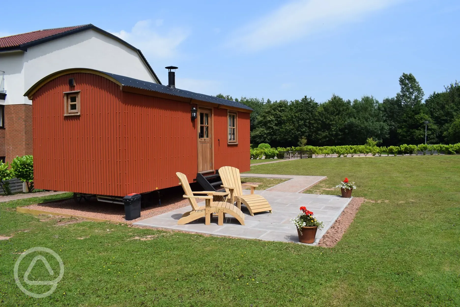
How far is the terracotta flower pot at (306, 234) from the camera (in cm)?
542.2
